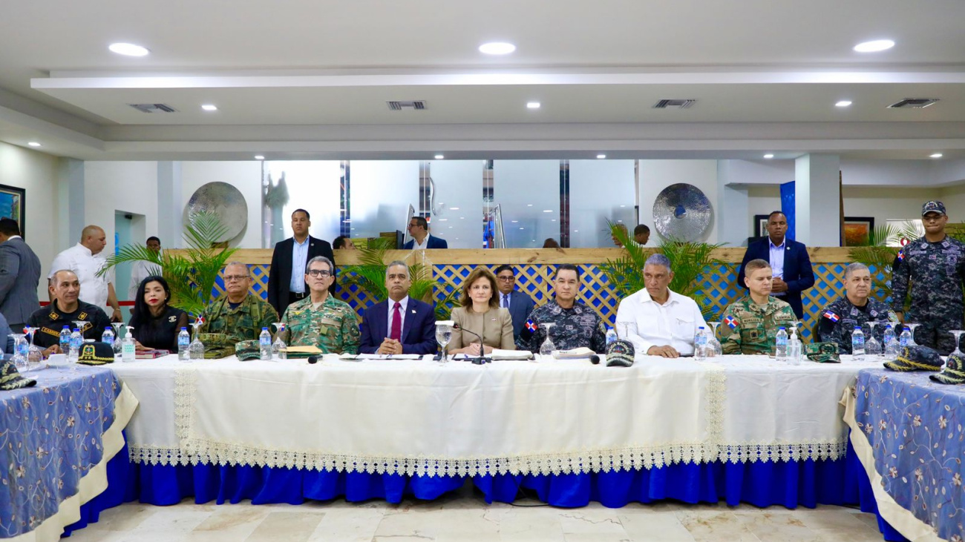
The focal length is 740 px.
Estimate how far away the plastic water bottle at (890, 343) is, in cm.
333.0
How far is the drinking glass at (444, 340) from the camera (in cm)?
311.7
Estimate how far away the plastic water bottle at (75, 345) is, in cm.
330.9
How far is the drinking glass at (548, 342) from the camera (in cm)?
357.2
